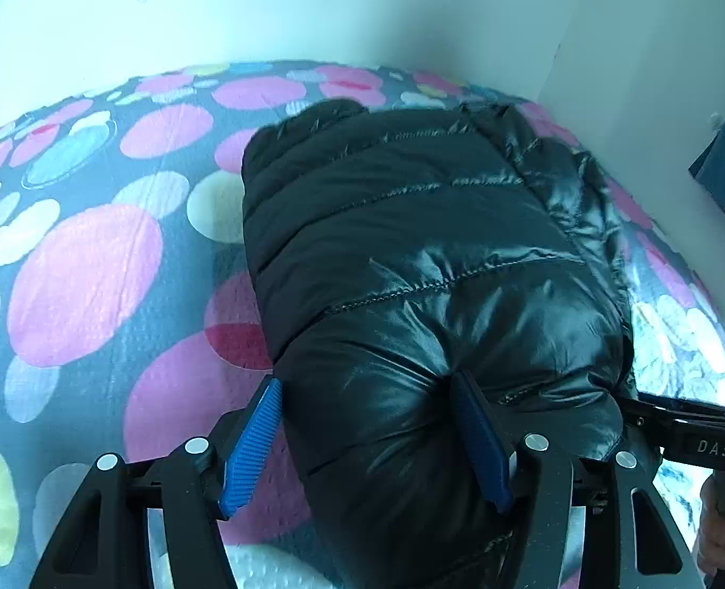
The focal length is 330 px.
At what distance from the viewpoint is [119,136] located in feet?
1.022

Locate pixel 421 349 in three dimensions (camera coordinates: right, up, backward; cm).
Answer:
(2.0, -1.9, -10.9)

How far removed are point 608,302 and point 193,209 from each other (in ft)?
1.002

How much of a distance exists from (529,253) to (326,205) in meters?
0.093

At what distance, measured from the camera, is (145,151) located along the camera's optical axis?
29.9 cm

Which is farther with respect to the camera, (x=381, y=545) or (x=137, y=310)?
(x=137, y=310)

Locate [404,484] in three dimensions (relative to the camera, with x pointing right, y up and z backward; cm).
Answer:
(1.3, -5.9, -8.8)

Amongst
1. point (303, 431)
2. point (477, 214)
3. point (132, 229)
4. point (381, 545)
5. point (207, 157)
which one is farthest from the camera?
point (207, 157)

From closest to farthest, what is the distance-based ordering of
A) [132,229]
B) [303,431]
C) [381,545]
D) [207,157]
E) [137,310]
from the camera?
1. [381,545]
2. [303,431]
3. [137,310]
4. [132,229]
5. [207,157]

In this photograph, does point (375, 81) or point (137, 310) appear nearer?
point (137, 310)

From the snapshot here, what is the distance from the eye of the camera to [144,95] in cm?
39.7

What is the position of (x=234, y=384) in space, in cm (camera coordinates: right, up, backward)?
(-7.1, -5.0, -16.7)

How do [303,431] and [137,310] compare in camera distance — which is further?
[137,310]

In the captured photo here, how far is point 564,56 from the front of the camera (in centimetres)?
64.5

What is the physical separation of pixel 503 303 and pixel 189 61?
774 mm

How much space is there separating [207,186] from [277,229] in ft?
0.576

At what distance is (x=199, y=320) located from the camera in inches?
7.47

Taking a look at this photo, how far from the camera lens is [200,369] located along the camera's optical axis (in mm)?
169

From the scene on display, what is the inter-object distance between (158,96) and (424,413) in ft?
1.952

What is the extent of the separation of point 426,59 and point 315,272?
2.645 ft

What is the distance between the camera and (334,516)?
93 millimetres

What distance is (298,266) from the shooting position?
0.442 feet

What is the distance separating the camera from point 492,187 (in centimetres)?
14.5
